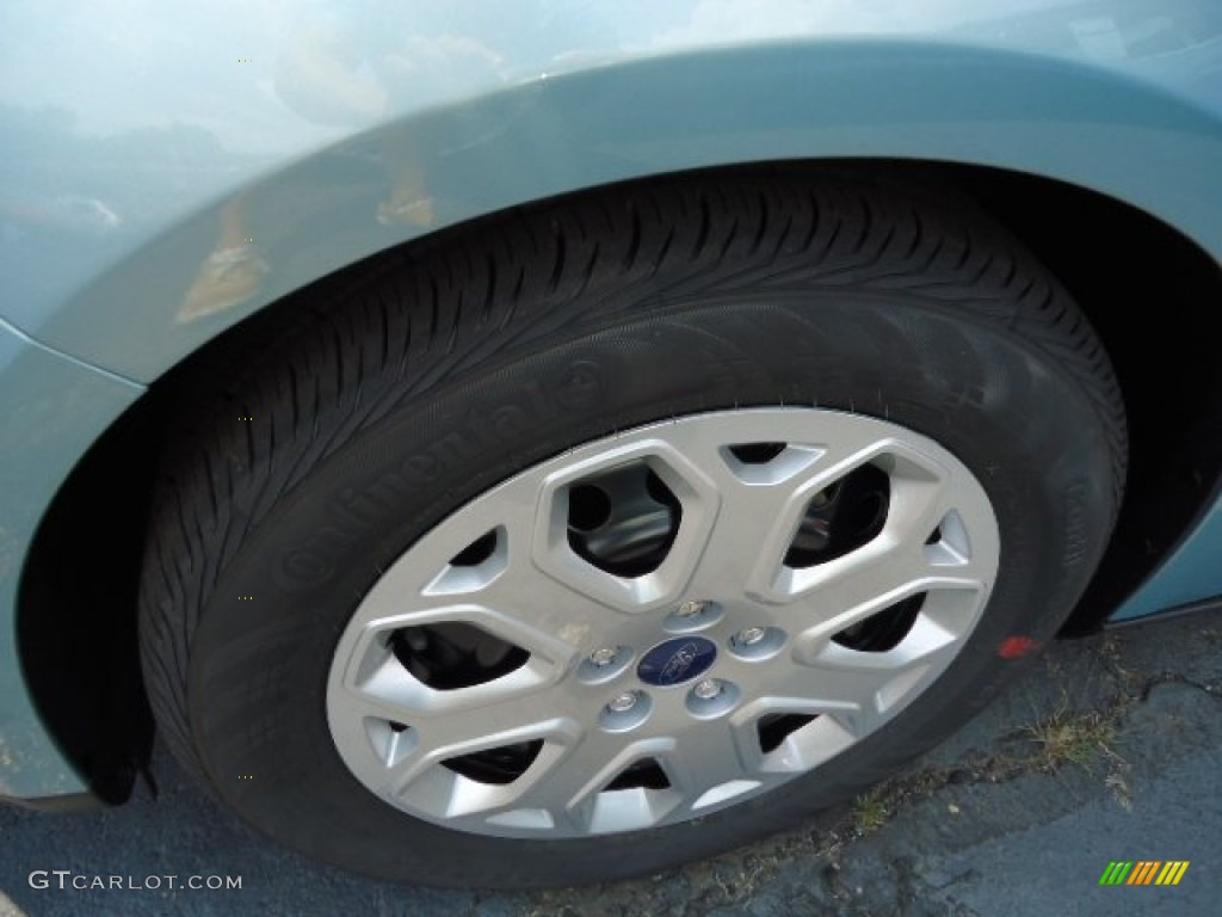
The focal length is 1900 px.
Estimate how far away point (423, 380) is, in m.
1.016
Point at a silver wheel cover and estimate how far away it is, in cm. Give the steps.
Location: (668, 628)
Opposite edges: (337, 736), (991, 511)
Size in pixels = sqrt((991 - 337)^2 + (736 - 511)^2) = 692 px
Actual size: about 43.0 cm
Depth = focal length * actual size / size in pixels = 1900 * 43.0 / 692 = 118.1 cm
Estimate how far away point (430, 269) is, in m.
1.020
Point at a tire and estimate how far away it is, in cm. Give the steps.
Location: (603, 463)
Opposite edges: (148, 676), (1109, 368)
Size in pixels = sqrt((1109 - 148)^2 + (676 - 368)^2) = 1009 px
Actual size: about 58.6 cm
Depth = focal length * actual size / size in pixels = 1900 * 58.6 / 1009 = 110.3 cm
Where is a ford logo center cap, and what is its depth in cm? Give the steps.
Location: (677, 660)
Opposite edges: (637, 674), (716, 648)
Size in pixels = sqrt((716 - 637)^2 + (674 - 648)^2) = 83 px
Actual size: about 5.3 cm
Depth = focal length * actual size / size in pixels = 1900 * 5.3 / 83 = 121.3 cm
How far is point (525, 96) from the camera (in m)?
0.921
